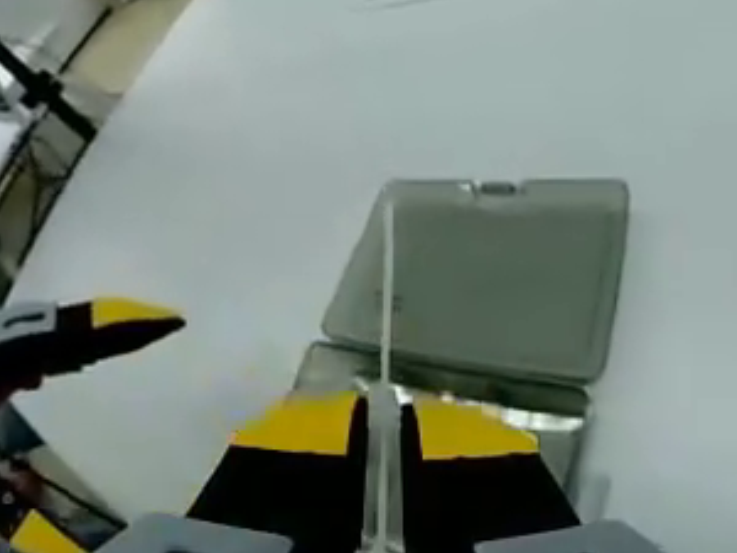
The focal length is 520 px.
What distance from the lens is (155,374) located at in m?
0.420

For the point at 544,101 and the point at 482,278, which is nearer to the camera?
the point at 482,278

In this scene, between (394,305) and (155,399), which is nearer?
(394,305)

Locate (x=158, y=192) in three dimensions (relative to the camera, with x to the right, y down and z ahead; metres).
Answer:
(-0.240, -0.087, 0.554)

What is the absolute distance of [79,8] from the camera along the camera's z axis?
3.896m

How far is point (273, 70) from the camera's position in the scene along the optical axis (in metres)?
0.553

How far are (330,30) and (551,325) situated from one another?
43.7 cm

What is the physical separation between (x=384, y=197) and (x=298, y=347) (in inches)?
4.74

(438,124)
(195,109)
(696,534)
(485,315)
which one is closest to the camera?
(696,534)

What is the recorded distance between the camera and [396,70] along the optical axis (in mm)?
446

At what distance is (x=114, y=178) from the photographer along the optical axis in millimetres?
635

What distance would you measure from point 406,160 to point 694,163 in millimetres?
211

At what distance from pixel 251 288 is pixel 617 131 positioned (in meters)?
0.296

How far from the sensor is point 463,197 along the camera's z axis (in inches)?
12.45

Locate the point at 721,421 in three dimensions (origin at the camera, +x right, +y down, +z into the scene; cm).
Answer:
(17.0, 8.2, 20.9)

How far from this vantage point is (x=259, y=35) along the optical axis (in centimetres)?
62.0

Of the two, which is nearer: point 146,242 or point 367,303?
point 367,303

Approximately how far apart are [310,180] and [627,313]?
0.909 feet

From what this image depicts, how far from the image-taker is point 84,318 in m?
0.240

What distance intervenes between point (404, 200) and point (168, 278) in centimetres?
25.8

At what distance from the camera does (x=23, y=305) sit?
0.804ft

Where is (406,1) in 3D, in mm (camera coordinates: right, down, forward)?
(40, -288, 492)

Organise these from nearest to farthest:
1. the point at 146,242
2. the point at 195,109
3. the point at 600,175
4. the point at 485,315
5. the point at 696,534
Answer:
the point at 696,534, the point at 485,315, the point at 600,175, the point at 146,242, the point at 195,109
